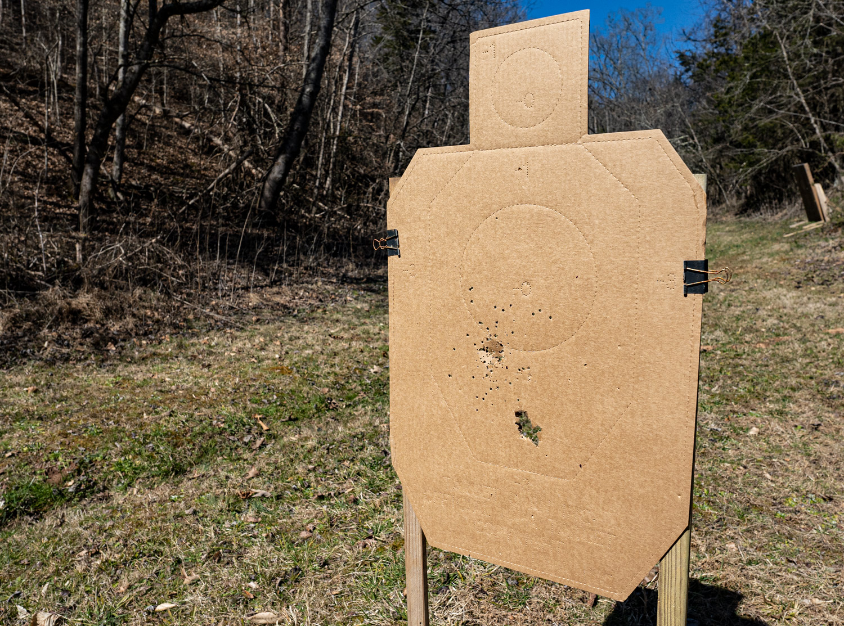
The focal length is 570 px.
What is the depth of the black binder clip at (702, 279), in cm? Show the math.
Opposite edges: (683, 276), (731, 276)
Physical size ≈ 11.4 cm
Apparent size = 731 − 683 = 48 px
Depth = focal length × physical size / apparent size = 570 × 11.4 / 48 = 135.4 cm
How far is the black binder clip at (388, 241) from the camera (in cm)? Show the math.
Opposite edges: (388, 229), (388, 256)
Physical size ≈ 8.1 cm
Apparent size = 256 − 229 = 27 px
Depth = focal length × physical size / apparent size = 570 × 8.1 / 27 = 171.0 cm
